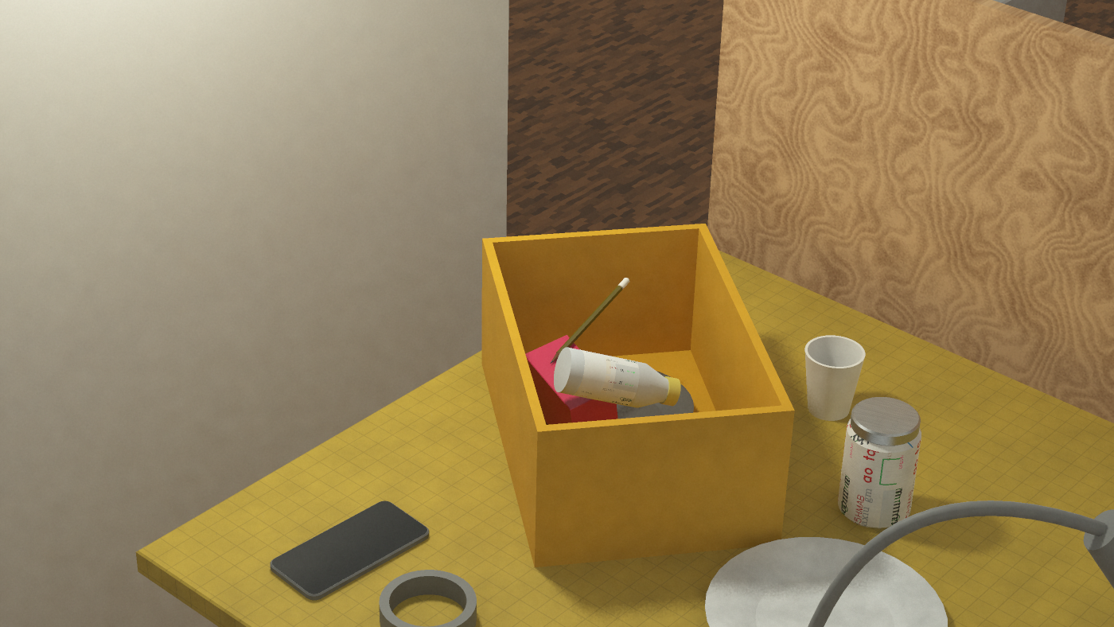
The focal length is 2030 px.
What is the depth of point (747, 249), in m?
2.694
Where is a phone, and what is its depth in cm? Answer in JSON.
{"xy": [348, 550], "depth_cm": 207.6}
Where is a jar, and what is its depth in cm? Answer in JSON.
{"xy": [879, 462], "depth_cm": 208.8}
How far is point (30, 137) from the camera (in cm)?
218.7
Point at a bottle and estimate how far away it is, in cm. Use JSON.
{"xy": [613, 379], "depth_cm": 212.0}
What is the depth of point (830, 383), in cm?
227.1
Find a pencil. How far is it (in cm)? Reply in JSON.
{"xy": [593, 317], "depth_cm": 224.1}
